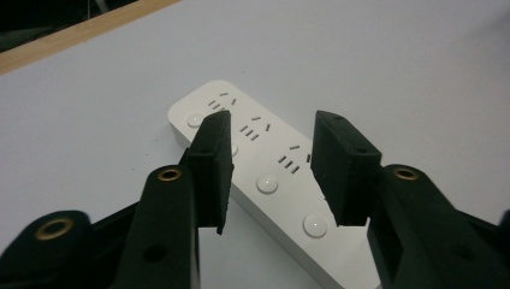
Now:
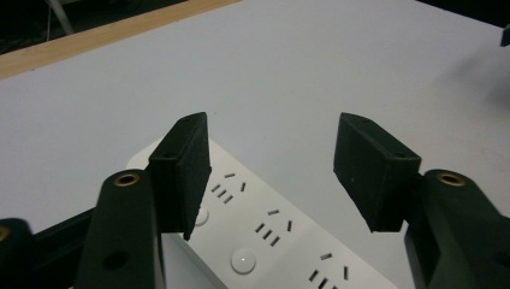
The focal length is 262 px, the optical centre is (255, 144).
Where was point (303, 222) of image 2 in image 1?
hidden
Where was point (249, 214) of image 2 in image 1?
[273, 149]
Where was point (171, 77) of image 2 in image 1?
[203, 42]
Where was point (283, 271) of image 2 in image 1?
[301, 192]
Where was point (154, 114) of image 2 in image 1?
[189, 74]
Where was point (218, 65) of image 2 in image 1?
[245, 29]
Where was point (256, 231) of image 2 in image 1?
[279, 162]
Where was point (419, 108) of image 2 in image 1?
[447, 61]
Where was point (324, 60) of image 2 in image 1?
[350, 19]
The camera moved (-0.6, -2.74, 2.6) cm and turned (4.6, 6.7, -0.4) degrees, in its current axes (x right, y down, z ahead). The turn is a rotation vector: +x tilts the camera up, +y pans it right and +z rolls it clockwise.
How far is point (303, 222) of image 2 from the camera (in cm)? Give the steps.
Same point in image 1: hidden, so can't triangulate
Depth ≈ 17.4 cm
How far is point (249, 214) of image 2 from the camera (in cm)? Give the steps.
Same point in image 1: (273, 149)
Lens distortion: small
Without the rotation = (273, 149) rotated by (-4.6, -6.7, 0.4) degrees = (242, 170)
Shift in y = 170 - 214 = -44 px
Pixels from centre = 170 - 144 = 26 px
Depth = (focal length · move down - pixels from centre · move ahead) / shift = (262 · (-2.74) - 26 · 2.6) / (-44) = (-717.88 - 67.6) / (-44) = -785.48 / (-44) = 17.9 cm
